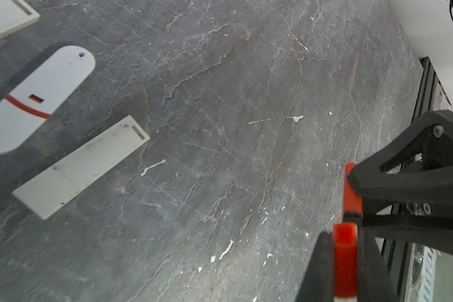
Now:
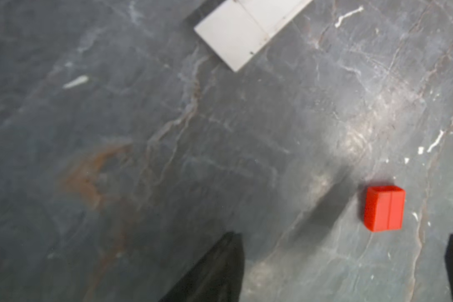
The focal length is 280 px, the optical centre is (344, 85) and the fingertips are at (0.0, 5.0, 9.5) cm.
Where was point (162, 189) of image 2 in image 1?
out of view
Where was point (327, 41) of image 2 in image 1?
[133, 186]
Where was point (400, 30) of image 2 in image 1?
[196, 171]
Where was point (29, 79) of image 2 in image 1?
out of view
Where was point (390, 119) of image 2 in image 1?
[185, 238]
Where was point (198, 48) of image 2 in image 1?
[11, 205]
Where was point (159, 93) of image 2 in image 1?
out of view
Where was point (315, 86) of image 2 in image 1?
[118, 221]
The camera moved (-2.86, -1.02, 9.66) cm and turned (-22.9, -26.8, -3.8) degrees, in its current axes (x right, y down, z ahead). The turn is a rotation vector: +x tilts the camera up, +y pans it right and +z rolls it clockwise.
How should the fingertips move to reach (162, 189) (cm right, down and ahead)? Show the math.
Match in image 1: out of view, so can't triangulate
Estimated depth ~ 9.0 cm
Right of the camera ~ -5.9 cm
Down from the camera ~ 3.2 cm
From the fingertips = (right, down, depth) - fingertips = (-5.9, 3.2, 9.0) - (0.0, 5.0, 9.5) = (-5.9, -1.8, -0.5) cm
Would the fingertips close on that exact spot? no
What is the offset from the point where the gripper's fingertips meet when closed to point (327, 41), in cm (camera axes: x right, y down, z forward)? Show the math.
Match in image 1: (133, 186)
Lens distortion: small
Without the rotation = (133, 186) rotated by (22.9, 26.8, 3.8) degrees = (298, 54)
Parallax in x = 298 - 327 = -29 px
Pixels from centre = 298 - 344 = -46 px
Depth = (focal length * move right - pixels from centre * move ahead) / parallax = (280 * (-2.86) - (-46) * 9.66) / (-29) = (-800.8 - (-444.36)) / (-29) = -356.44 / (-29) = 12.3 cm
Right of the camera = (x - centre x) * depth / focal length = (327 - 344) * 12.3 / 280 = -0.7 cm
Down from the camera = (y - centre y) * depth / focal length = (41 - 85) * 12.3 / 280 = -1.9 cm
From the fingertips = (right, down, depth) - fingertips = (-0.7, -1.9, 12.3) - (0.0, 5.0, 9.5) = (-0.7, -6.9, 2.8) cm
Would the fingertips close on that exact spot? no
